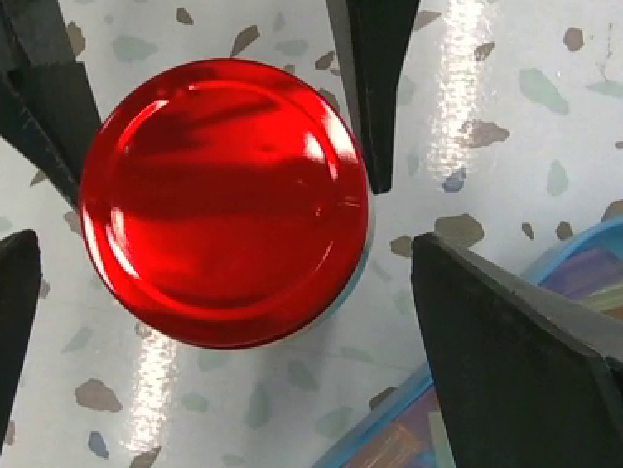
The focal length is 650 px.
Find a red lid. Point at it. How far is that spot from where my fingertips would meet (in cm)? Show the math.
Where the fingertips would meet: at (222, 250), depth ≈ 14.9 cm
Red lid: at (224, 203), depth ≈ 13.9 cm
Ahead = object depth − fingertip depth = 13.9 − 14.9 = -1.0 cm
Right of the fingertips ≈ 0.1 cm
Down from the fingertips ≈ -1.1 cm
Distance = √(ahead² + right² + down²) = √((-1.0)² + 0.1² + (-1.1)²) = 1.5 cm
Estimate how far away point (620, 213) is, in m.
0.246
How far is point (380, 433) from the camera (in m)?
0.235
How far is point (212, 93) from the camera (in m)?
0.144
